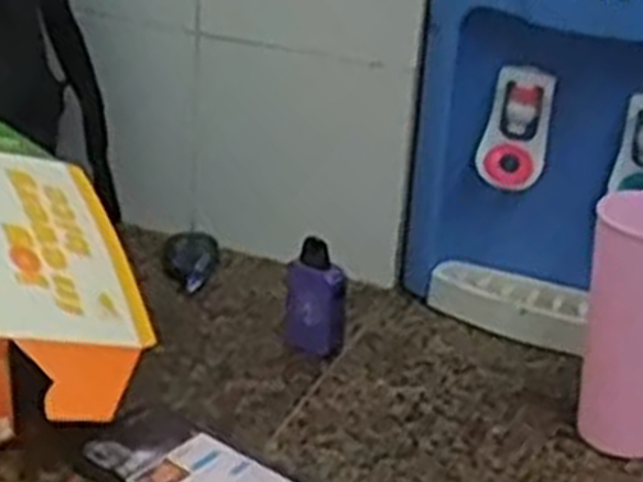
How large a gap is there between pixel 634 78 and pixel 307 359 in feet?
1.03

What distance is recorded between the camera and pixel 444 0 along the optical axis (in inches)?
35.85

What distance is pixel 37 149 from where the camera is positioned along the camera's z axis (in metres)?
0.90

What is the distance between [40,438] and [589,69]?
1.513ft

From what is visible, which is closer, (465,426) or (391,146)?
(465,426)

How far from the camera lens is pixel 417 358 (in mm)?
937

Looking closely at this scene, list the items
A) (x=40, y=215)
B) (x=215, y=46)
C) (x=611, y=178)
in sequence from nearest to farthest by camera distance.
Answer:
(x=40, y=215), (x=611, y=178), (x=215, y=46)

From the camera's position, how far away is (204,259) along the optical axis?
40.67 inches

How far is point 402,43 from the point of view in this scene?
94.1 centimetres

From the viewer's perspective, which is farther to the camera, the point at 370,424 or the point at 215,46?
the point at 215,46

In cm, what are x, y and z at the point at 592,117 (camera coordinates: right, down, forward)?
(20.0, -9.1, 89.5)

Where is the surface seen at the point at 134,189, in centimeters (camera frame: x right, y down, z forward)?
(-16.9, -4.7, 108.3)

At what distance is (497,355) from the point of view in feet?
3.09

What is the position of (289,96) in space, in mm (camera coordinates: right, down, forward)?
(-27, -122, 1009)

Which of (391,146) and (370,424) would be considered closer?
(370,424)

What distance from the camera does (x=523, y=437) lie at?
0.84 meters

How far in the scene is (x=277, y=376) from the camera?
2.908 feet

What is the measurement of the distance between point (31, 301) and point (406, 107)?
35.2cm

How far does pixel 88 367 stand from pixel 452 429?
256 millimetres

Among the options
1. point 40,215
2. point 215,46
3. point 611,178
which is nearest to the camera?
point 40,215

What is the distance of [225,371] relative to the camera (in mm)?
887

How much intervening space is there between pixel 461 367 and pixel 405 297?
0.10 m

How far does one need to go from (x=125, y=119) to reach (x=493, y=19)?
354 mm
